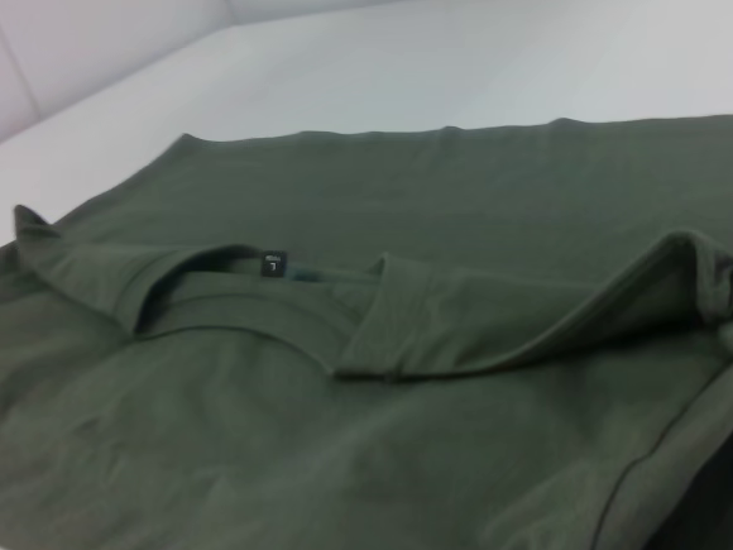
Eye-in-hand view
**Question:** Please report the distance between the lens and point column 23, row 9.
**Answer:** About 95.0 cm.

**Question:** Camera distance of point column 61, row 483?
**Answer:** Somewhere near 32.4 cm.

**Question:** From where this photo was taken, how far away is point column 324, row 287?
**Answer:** Roughly 40.4 cm.

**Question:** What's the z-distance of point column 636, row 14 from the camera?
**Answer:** Maybe 73.0 cm.

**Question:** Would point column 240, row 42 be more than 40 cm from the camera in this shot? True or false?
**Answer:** true

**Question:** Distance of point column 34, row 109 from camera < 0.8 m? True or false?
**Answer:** false

